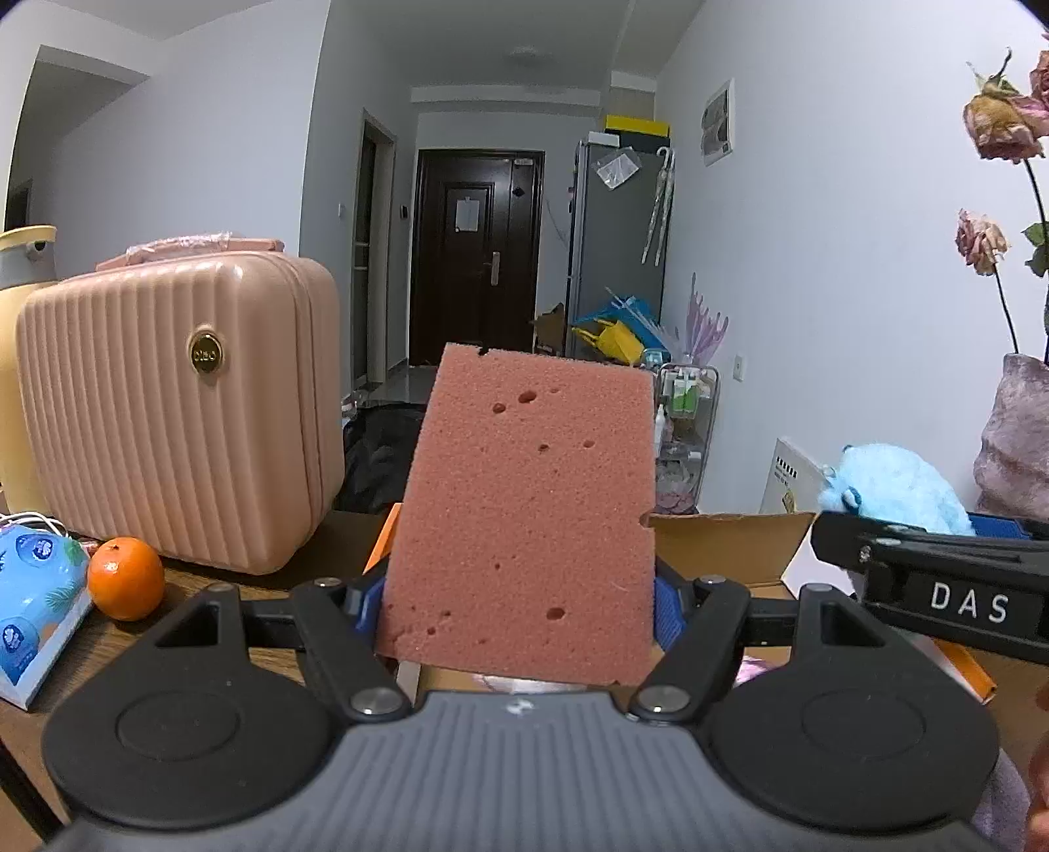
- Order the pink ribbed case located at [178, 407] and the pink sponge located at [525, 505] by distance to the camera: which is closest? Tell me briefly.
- Pretty sure it's the pink sponge.
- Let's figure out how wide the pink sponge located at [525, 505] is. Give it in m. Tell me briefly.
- Approximately 0.066 m.
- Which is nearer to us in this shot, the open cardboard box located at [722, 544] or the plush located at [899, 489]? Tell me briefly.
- The plush is closer to the camera.
